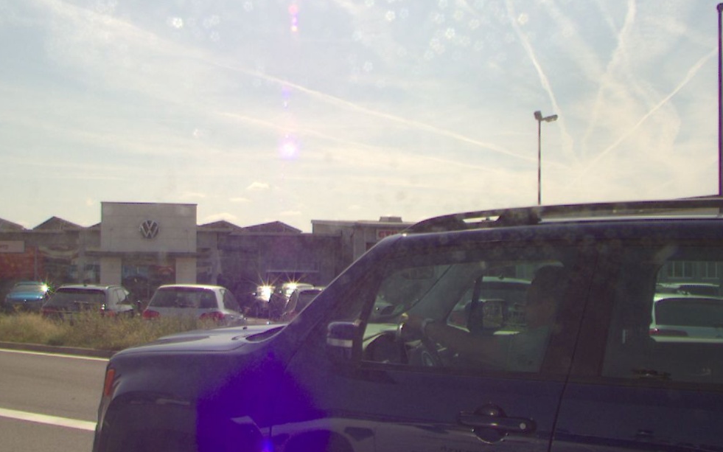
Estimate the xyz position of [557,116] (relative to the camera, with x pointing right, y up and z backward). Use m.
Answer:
(10.08, 5.50, -39.77)

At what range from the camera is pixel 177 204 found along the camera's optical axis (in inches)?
1311

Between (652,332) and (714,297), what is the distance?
20 cm

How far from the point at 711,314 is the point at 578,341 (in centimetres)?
38

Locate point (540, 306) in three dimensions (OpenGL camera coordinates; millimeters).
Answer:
(655, -289, -2792)

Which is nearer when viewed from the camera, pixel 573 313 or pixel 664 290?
pixel 664 290

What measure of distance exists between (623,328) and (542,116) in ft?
125

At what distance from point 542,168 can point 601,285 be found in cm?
3827

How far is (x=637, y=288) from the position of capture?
2.41m

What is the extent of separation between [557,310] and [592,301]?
0.17 metres

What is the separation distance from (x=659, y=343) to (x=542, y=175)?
38.3m

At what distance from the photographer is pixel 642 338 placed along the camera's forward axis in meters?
2.41

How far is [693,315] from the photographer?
239 centimetres

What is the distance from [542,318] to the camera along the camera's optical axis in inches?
112

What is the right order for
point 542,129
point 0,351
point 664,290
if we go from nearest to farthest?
point 664,290
point 0,351
point 542,129

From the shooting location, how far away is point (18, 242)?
3418 centimetres

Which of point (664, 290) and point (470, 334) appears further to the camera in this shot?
point (470, 334)

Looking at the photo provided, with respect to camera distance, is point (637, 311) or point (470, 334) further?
point (470, 334)

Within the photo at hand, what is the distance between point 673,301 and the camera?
237 centimetres

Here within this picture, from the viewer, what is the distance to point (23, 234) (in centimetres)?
3450

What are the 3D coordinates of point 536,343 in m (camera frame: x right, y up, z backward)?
(0.61, -0.40, -2.65)

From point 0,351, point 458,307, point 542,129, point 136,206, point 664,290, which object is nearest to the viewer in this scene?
point 664,290

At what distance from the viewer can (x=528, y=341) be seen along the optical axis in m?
2.73
